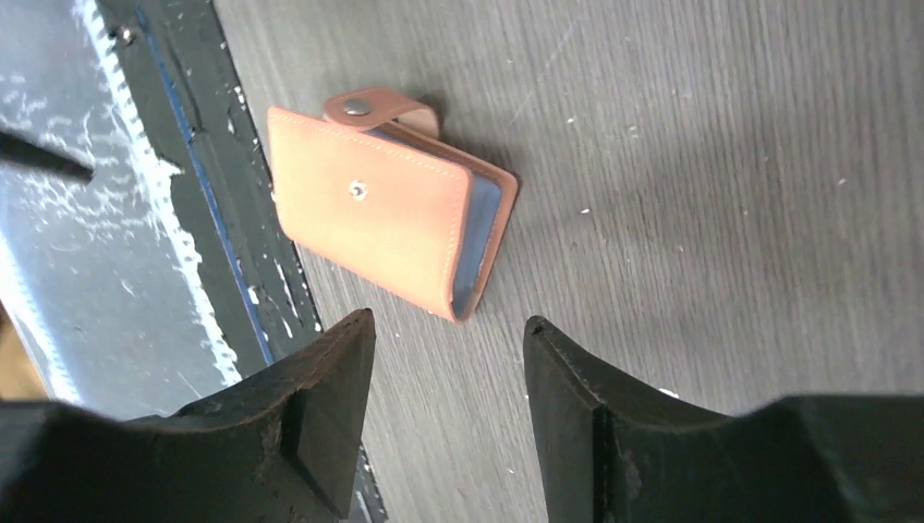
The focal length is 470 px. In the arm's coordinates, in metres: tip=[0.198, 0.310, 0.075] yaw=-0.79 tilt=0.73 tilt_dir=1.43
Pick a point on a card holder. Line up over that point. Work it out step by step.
Card holder: at (396, 206)
Going straight down, the gripper lands at: (520, 268)
Gap right in the picture ≈ -0.040 m
Gap up in the picture ≈ 0.029 m
Picture right, in the arm's axes = (cos(yaw), sin(yaw)) = (cos(-0.79), sin(-0.79)) = (0.704, -0.710)
Picture up, in the arm's axes = (-sin(yaw), cos(yaw)) = (0.710, 0.704)
Move = gap right × picture right + gap up × picture up = -0.040 × (0.704, -0.710) + 0.029 × (0.710, 0.704) = (-0.008, 0.049) m
New position = tip + move = (0.198, 0.310) + (-0.008, 0.049) = (0.190, 0.359) m
Distance to move = √((-0.008)² + 0.049²) = 0.050 m
Lined up before the move (within 0.02 m)? 0.050 ≥ 0.02, so no
